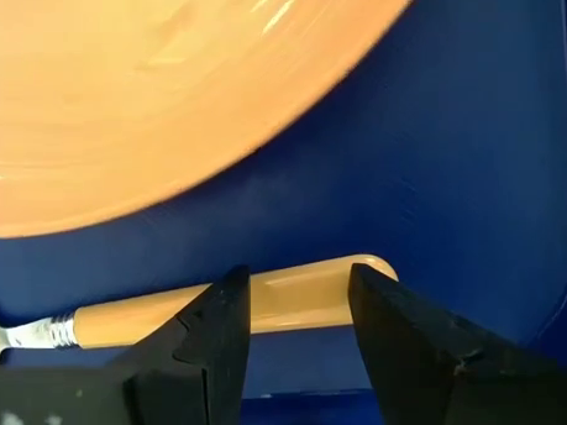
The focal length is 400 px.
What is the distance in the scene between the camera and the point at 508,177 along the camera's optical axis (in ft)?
0.413

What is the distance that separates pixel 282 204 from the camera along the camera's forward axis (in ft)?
0.429

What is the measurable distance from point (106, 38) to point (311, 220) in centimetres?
8.6

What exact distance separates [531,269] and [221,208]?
9.9cm

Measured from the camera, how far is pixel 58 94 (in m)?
0.126

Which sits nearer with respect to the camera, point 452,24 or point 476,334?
point 476,334

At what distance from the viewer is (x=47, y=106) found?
0.127 m

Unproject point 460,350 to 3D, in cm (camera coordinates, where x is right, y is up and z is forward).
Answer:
(2.7, -2.1, 6.3)

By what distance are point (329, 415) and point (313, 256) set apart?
0.180ft

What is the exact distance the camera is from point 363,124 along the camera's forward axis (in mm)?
127

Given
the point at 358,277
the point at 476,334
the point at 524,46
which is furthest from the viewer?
the point at 524,46

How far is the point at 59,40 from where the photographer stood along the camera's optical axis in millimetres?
124

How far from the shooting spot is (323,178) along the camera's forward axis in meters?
0.129

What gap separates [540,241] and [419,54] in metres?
0.068

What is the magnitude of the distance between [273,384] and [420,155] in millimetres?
91

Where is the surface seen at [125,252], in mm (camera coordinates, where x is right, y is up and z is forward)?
(-55, -14, 136)

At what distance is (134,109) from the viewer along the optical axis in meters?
0.124

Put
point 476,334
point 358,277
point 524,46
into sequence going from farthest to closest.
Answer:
point 524,46
point 358,277
point 476,334

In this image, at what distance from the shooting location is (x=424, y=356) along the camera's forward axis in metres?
0.068

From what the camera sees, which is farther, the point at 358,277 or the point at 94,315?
the point at 94,315

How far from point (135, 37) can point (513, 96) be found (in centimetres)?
11.6

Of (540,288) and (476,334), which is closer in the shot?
(476,334)

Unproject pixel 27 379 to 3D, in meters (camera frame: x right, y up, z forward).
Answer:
(-0.022, -0.015, 0.033)
